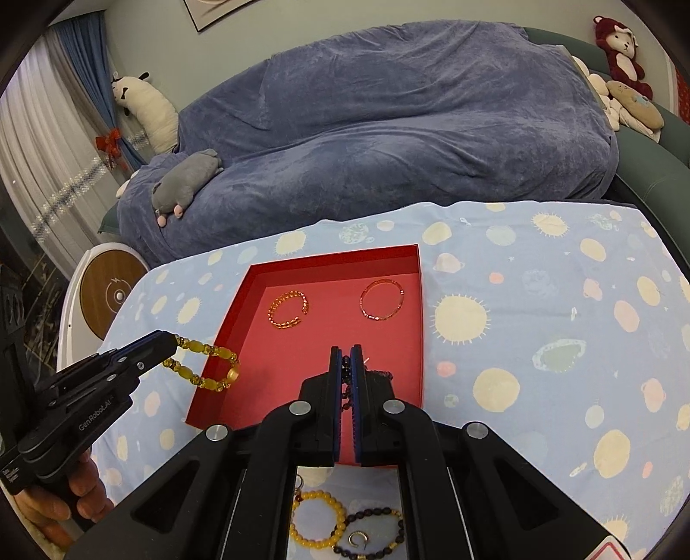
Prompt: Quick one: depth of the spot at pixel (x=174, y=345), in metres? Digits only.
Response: 0.162

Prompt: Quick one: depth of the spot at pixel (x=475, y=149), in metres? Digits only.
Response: 0.678

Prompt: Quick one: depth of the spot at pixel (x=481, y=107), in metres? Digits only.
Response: 0.792

